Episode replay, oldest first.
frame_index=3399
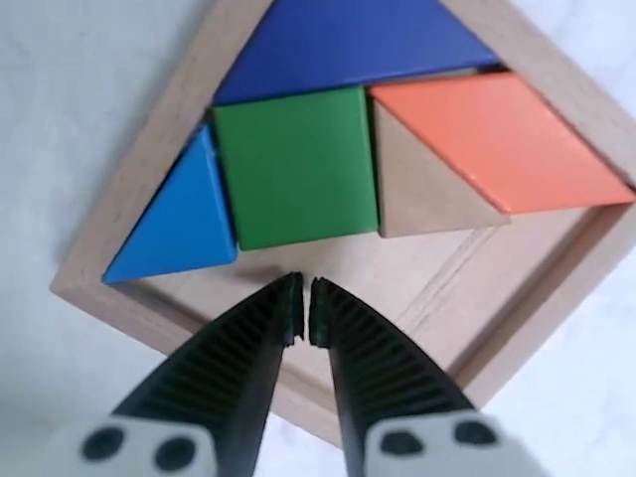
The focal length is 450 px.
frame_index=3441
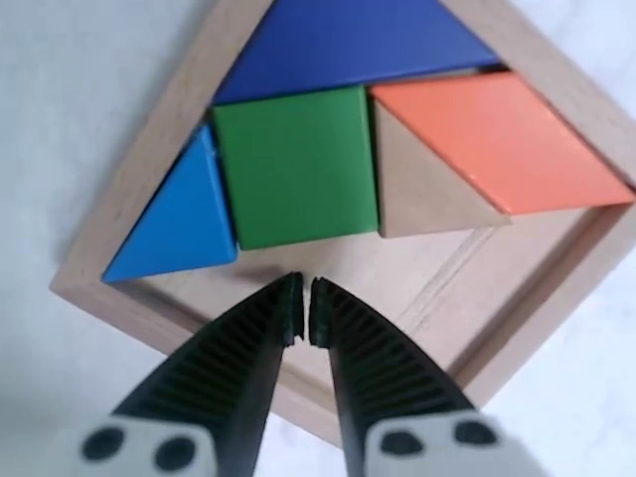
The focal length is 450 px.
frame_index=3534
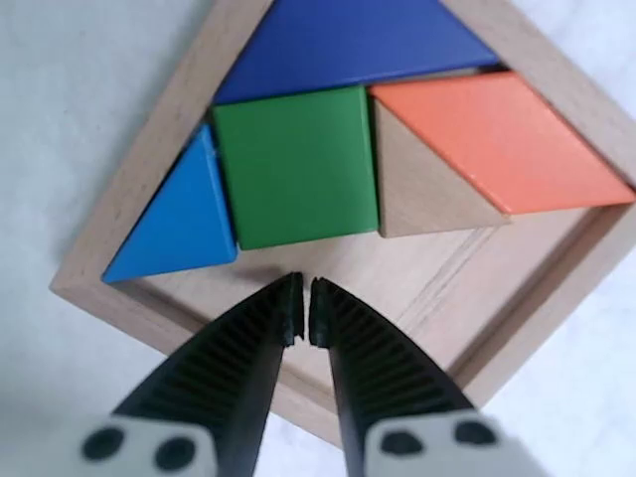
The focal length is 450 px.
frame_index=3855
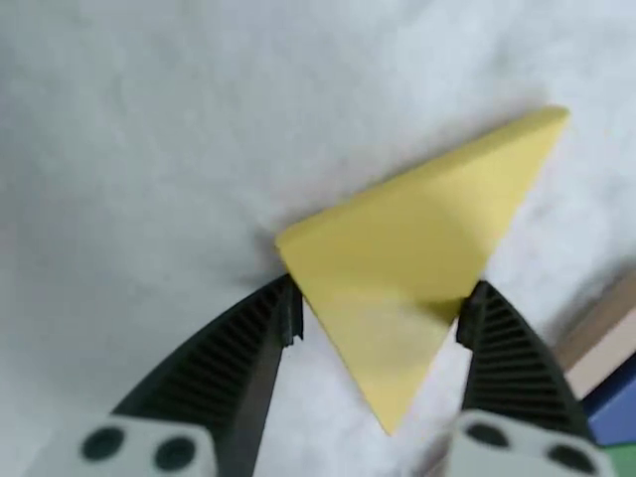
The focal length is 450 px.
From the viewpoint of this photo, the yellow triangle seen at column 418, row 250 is 10.6 cm away.
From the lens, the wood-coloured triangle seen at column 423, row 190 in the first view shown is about 11.5 cm away.
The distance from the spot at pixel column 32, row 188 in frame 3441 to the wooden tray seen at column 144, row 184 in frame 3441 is 3.0 cm.
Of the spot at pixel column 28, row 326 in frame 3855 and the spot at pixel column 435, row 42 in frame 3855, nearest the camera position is the spot at pixel column 435, row 42 in frame 3855.
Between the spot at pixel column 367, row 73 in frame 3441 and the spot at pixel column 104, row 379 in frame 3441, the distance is 11.4 cm.
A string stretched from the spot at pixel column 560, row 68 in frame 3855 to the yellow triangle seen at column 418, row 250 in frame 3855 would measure 4.8 cm.
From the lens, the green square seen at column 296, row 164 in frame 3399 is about 11.1 cm away.
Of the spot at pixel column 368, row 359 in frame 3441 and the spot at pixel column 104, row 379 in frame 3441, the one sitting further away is the spot at pixel column 104, row 379 in frame 3441.
